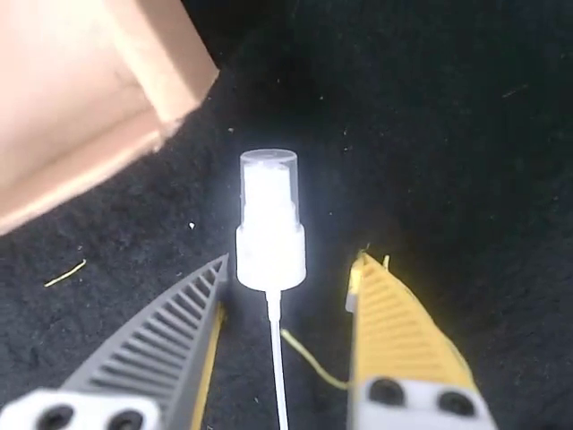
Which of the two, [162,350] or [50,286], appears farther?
[50,286]

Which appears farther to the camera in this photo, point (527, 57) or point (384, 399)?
point (527, 57)

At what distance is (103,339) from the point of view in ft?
0.547

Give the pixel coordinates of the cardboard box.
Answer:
(81, 107)

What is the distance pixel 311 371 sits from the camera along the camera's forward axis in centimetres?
17.3

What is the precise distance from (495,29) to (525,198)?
58 mm

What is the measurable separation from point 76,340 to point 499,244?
0.553 ft

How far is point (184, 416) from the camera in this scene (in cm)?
8.2

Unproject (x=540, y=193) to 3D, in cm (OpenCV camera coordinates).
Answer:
(9.1, -0.6, 14.1)

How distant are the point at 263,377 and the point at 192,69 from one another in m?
0.135

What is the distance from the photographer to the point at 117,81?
0.404 feet

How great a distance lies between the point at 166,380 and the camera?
0.273 feet

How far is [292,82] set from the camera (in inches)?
4.97

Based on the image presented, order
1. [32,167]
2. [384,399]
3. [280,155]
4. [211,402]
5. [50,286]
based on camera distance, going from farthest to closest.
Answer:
[211,402]
[50,286]
[32,167]
[280,155]
[384,399]

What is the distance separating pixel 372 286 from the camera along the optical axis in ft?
0.376

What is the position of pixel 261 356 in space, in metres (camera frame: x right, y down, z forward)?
(-0.006, 0.061, 0.170)

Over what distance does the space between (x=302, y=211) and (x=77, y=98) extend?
0.080 meters

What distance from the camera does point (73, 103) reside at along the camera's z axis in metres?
0.126
